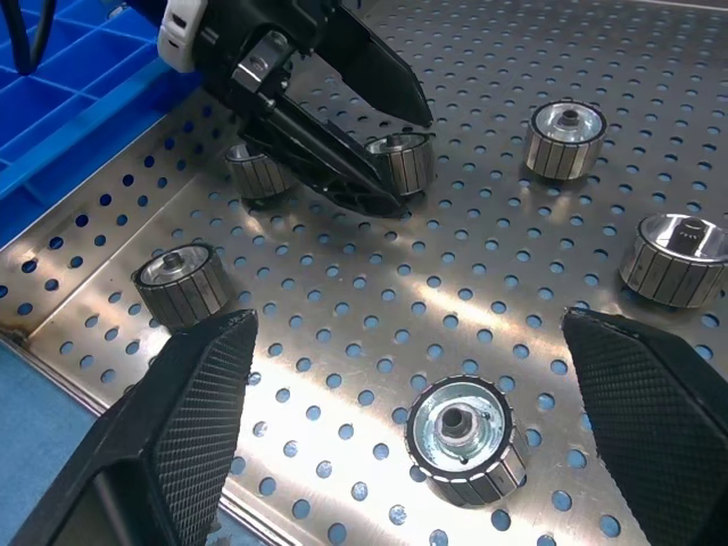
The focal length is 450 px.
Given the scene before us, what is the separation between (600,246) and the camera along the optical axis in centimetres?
21.7

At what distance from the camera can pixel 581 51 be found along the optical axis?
0.31 meters

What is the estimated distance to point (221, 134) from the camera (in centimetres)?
28.8

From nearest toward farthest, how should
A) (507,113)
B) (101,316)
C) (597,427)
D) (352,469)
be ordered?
(597,427) → (352,469) → (101,316) → (507,113)

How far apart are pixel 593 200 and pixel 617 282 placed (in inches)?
2.05

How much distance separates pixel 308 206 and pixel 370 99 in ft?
0.24

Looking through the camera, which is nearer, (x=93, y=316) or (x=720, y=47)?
(x=93, y=316)

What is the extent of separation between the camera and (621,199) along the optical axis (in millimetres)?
233

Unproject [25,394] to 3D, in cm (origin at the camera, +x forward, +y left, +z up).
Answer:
(20.2, 15.0, -5.6)

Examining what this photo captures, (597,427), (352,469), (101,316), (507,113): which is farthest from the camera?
(507,113)

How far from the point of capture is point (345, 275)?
0.22 metres

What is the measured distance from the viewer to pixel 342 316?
21.0cm

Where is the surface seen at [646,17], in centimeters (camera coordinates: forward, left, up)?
(32.8, -21.6, 18.8)

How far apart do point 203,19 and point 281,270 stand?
115 millimetres

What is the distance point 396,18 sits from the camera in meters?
0.37

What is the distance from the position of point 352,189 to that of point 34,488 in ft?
0.60

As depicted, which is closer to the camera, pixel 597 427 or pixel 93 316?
pixel 597 427

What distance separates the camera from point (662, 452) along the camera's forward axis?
0.225 feet

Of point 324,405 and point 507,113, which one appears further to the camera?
point 507,113

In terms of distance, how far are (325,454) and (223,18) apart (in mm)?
177

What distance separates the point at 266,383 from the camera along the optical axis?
7.65 inches

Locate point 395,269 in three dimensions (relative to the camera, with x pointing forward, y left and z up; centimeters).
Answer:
(22.2, -1.9, 0.1)

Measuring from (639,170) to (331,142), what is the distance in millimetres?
171
